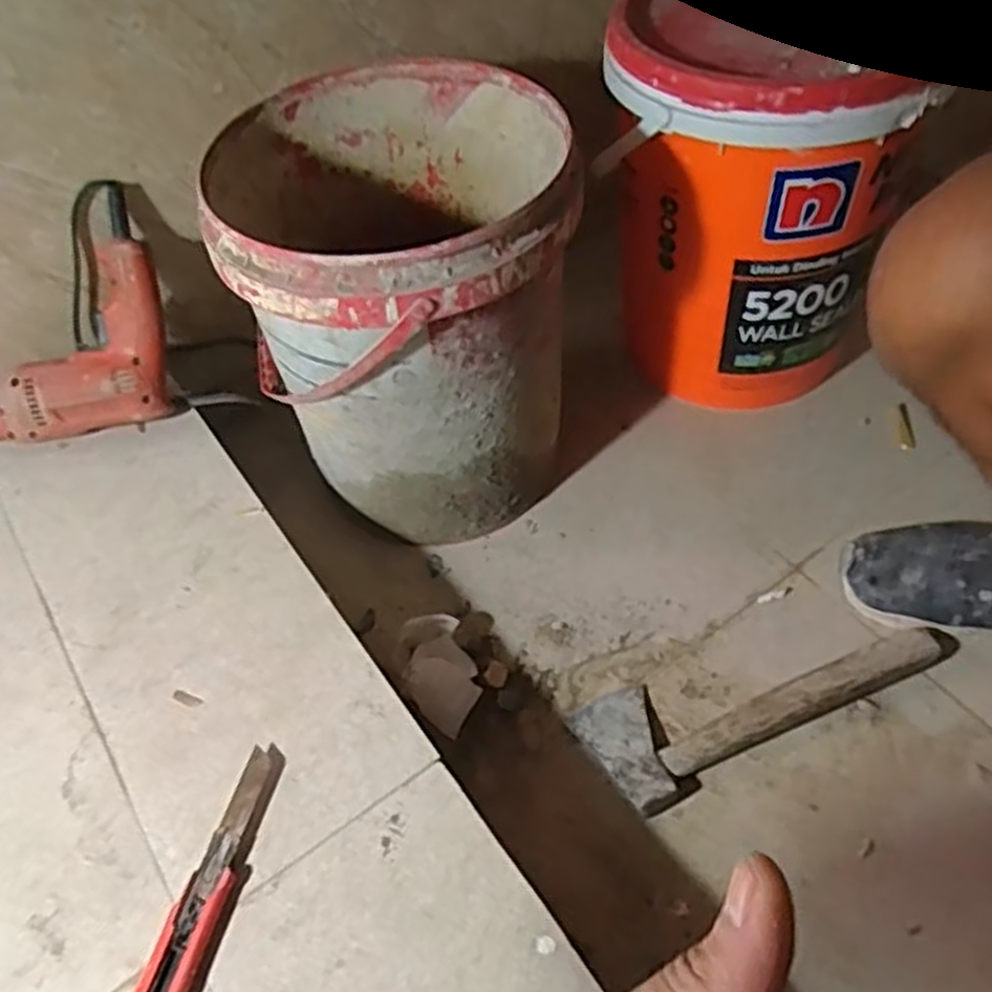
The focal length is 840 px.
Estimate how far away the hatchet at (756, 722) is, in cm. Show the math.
Opposite edges: (628, 801), (945, 632)
Real size ≈ 31.4 cm
Apparent size = sqrt((945 - 628)^2 + (801 - 632)^2) = 359 px
Depth = focal length * real size / apparent size = 840 * 31.4 / 359 = 73.5 cm
